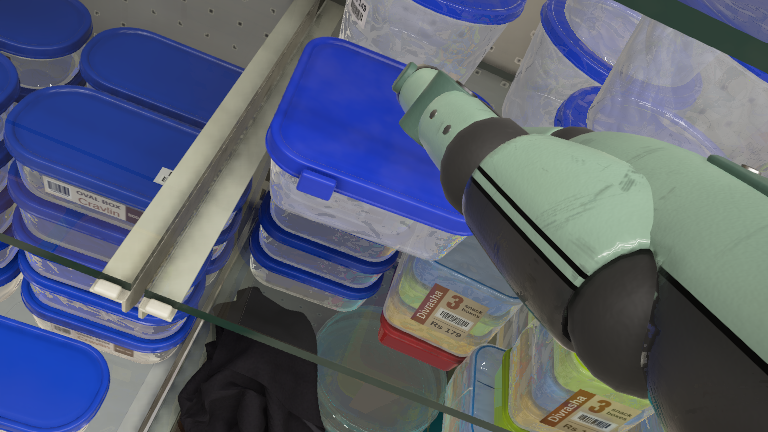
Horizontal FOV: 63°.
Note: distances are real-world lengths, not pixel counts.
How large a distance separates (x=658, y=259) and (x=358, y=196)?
12.66 inches

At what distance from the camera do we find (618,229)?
7.8 centimetres

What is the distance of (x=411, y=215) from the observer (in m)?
0.396

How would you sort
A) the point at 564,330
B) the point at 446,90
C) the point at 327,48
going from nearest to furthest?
1. the point at 564,330
2. the point at 446,90
3. the point at 327,48

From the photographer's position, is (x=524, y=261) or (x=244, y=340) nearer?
(x=524, y=261)

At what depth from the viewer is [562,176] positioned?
88mm

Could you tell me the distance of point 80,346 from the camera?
614 millimetres

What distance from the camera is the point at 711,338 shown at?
2.44 inches

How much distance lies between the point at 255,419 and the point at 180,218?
30.9 cm

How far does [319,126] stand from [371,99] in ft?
0.183

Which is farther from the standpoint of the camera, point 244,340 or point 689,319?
point 244,340

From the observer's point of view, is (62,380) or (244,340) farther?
(244,340)

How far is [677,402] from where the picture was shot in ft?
0.208

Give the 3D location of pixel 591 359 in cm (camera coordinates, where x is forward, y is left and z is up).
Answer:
(7.8, -2.5, -1.8)

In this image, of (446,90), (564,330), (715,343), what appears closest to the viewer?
(715,343)

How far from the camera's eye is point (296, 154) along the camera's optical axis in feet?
1.249

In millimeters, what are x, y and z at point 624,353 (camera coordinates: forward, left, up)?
(74, -28, -16)

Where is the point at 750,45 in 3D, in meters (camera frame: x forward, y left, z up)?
(0.196, -0.114, 0.053)

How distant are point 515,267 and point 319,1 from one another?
0.609 m

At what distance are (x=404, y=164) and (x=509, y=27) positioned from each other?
291 mm

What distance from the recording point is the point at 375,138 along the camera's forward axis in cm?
41.8

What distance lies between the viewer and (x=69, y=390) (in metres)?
0.584
